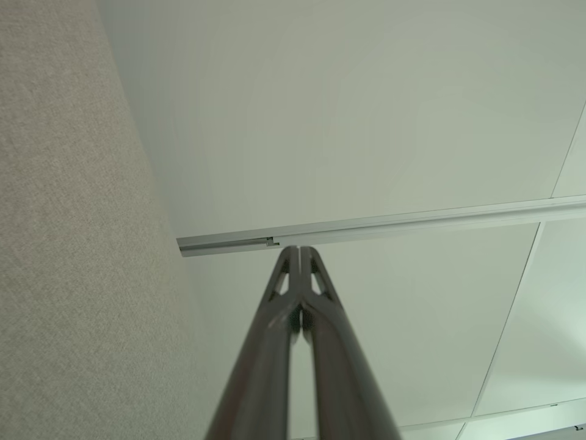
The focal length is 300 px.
By my estimate, the spot at (137, 171) is 343 millimetres from the camera.
By my estimate, the spot at (353, 21) is 496 millimetres from the camera.
By my estimate, the spot at (334, 75) is 537 millimetres from the camera.
